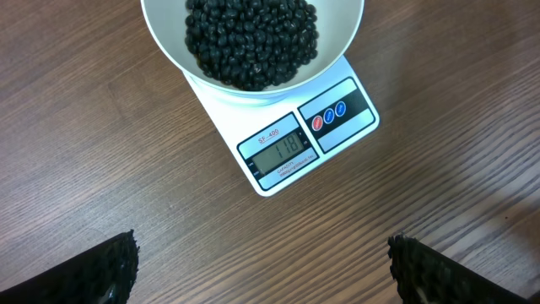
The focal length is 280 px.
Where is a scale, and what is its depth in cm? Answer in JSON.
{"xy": [283, 135], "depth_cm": 27.8}
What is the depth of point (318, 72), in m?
0.211
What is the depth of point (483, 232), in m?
0.304
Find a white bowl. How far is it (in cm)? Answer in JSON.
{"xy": [165, 12], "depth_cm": 22.5}
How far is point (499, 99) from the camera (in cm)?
31.7
